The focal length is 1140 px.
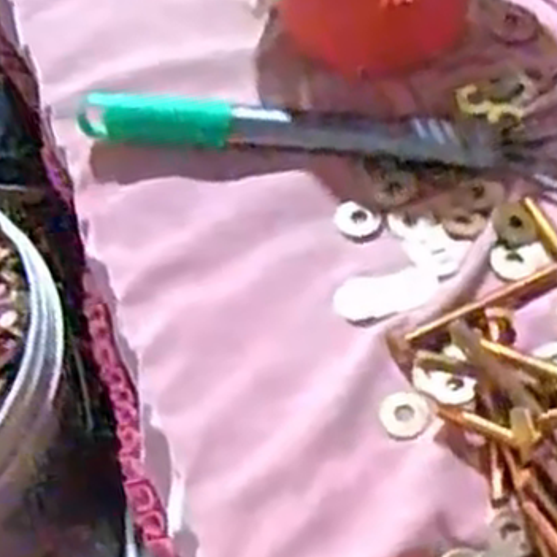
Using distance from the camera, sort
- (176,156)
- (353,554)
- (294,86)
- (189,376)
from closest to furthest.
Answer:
(353,554) < (189,376) < (176,156) < (294,86)

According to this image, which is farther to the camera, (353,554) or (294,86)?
(294,86)

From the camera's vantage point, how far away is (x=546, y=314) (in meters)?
0.61

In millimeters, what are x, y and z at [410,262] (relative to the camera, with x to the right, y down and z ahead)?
(74, -9, 641)

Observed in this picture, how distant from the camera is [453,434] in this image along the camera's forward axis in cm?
56.3

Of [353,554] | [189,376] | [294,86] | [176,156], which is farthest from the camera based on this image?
[294,86]

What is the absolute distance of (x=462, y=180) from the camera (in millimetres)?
673

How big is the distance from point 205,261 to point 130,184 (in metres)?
0.07

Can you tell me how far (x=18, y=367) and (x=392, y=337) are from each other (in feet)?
0.88

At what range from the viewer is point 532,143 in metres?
0.68

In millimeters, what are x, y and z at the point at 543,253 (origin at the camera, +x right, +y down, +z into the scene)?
(148, -14, 627)

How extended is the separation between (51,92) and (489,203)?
0.928 feet

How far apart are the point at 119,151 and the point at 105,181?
0.02m

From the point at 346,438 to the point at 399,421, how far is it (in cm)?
2.8

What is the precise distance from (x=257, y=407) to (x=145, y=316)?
87 mm

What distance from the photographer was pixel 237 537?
54.5cm

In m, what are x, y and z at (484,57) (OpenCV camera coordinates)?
(0.133, -0.142, 0.735)

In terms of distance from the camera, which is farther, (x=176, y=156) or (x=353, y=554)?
(x=176, y=156)

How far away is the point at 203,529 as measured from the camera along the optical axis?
55.0 cm

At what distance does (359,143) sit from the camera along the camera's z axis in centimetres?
67.6

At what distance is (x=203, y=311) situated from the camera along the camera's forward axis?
0.63m

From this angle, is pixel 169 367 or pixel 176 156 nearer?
pixel 169 367

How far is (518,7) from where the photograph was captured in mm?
760
